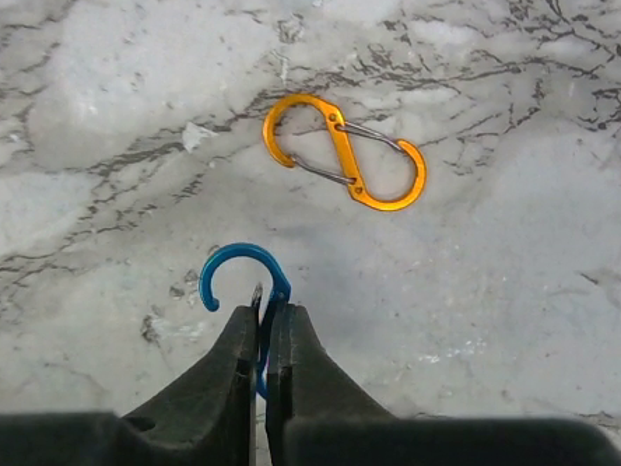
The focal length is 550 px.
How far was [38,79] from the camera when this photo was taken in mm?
165

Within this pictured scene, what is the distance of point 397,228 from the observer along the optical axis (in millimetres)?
175

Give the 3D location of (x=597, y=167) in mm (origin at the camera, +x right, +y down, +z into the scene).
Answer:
(88, -20, 171)

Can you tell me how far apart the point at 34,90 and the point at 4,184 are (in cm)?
3.1

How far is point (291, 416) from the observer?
0.07 m

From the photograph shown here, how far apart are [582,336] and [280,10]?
0.14 m

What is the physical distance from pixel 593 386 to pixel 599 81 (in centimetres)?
9.9

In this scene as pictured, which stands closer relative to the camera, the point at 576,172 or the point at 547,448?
the point at 547,448

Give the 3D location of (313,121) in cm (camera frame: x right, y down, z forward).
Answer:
(0.1, -3.4, 16.8)

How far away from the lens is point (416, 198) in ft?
0.55

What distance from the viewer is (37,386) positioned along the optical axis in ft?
0.61

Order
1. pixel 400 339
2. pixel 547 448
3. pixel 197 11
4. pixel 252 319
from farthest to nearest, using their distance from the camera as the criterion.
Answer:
pixel 400 339, pixel 197 11, pixel 252 319, pixel 547 448

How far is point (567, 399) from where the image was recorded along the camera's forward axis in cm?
18.7

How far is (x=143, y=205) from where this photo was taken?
173mm

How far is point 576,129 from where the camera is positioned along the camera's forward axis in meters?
0.17

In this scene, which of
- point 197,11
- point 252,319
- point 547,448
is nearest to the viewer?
point 547,448

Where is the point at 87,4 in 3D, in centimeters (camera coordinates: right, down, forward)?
(-6.6, -6.7, 16.1)

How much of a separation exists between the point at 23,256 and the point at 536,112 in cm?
16.8

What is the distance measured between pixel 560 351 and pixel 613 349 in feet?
0.06

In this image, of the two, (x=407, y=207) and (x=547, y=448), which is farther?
(x=407, y=207)

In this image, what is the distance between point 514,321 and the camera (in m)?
0.18

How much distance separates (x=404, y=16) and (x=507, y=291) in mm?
91

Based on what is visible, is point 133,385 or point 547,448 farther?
point 133,385
